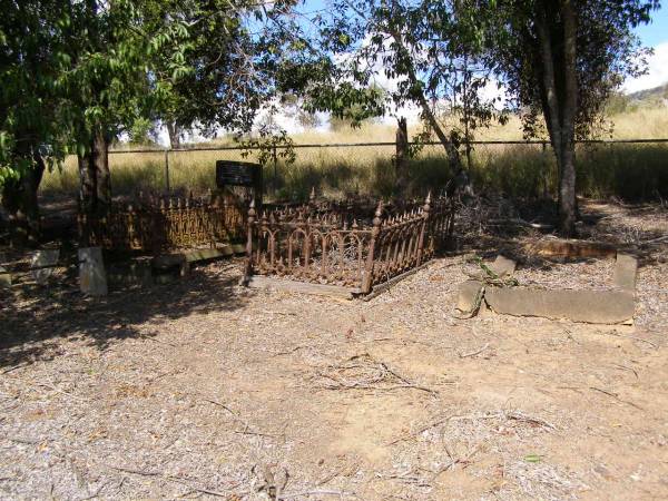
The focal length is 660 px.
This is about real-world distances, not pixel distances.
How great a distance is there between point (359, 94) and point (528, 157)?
31.3 feet

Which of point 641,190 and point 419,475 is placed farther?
point 641,190

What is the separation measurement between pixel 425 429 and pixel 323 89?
5678mm

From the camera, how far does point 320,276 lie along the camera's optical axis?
7703 mm

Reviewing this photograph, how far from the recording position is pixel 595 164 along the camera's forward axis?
1592cm

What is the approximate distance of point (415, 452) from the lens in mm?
4027

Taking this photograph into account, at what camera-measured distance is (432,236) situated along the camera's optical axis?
8945 millimetres

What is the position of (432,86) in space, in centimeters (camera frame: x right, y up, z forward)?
(158, 264, 1059)

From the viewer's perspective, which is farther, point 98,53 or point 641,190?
point 641,190

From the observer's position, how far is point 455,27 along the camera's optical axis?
8.34 m

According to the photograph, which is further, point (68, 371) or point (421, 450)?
point (68, 371)

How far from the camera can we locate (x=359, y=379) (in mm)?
5176

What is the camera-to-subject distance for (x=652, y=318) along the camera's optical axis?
618 cm

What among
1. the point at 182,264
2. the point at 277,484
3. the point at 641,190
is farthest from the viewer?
the point at 641,190

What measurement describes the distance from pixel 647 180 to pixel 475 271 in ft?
29.5

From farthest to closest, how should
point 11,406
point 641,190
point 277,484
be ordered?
point 641,190
point 11,406
point 277,484

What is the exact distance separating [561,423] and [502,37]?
5905mm

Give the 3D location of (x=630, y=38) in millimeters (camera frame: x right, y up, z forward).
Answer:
(5722, 4090, 12711)

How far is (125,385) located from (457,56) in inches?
326

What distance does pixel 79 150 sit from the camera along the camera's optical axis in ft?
16.0

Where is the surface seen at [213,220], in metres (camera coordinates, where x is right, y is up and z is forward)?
(-1.91, 0.47, 10.44)

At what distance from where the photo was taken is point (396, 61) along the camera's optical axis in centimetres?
998

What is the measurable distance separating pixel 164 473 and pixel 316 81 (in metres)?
6.54
